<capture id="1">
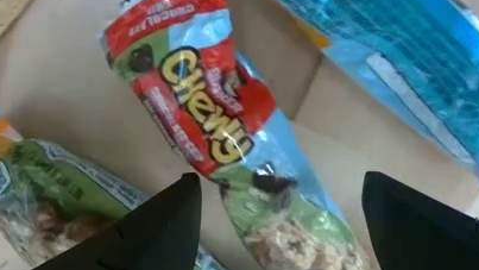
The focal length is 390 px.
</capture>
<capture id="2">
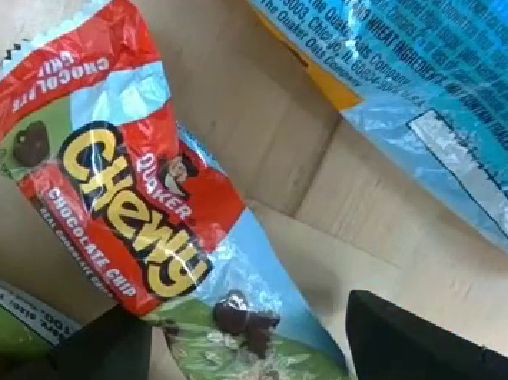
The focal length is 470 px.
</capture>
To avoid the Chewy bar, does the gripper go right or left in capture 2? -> left
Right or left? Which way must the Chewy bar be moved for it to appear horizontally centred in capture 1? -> left
